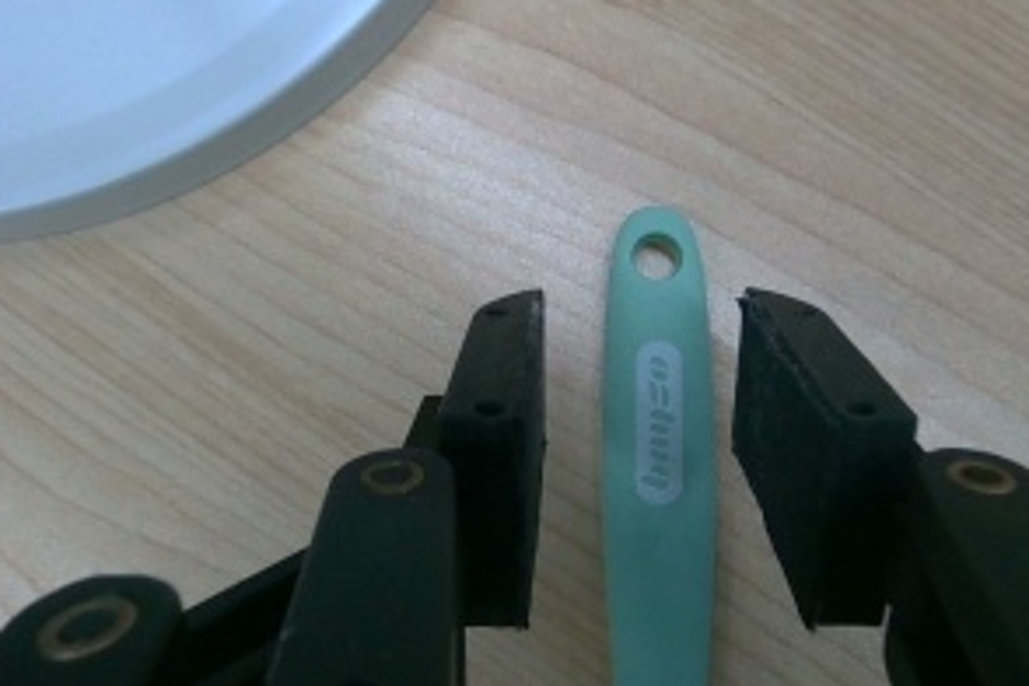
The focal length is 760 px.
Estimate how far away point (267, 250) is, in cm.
13.2
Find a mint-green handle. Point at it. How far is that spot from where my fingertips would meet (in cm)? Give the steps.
Where the fingertips would meet: at (639, 348), depth: about 11.2 cm
Mint-green handle: at (656, 390), depth: about 12.0 cm
Ahead = object depth - fingertip depth = 12.0 - 11.2 = 0.8 cm
Right of the fingertips: about 0.3 cm
Down from the fingertips: about 0.7 cm
Distance = sqrt(ahead^2 + right^2 + down^2) = sqrt(0.8^2 + 0.3^2 + 0.7^2) = 1.1 cm
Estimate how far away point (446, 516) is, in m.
0.064
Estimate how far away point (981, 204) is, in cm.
12.9
